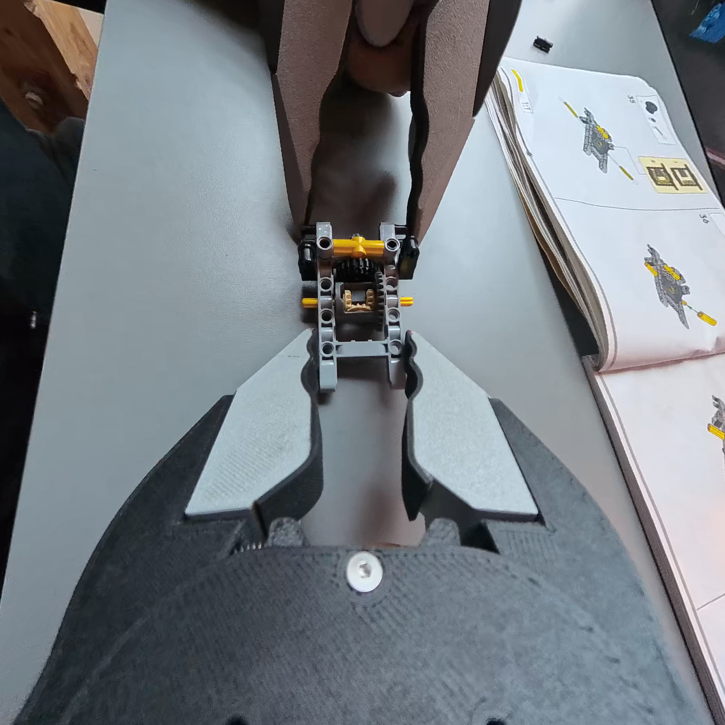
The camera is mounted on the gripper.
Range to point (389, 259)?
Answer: 149 mm
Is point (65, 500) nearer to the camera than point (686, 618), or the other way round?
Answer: point (65, 500)
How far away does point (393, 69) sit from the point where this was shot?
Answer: 160 mm
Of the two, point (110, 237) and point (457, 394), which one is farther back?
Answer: point (110, 237)
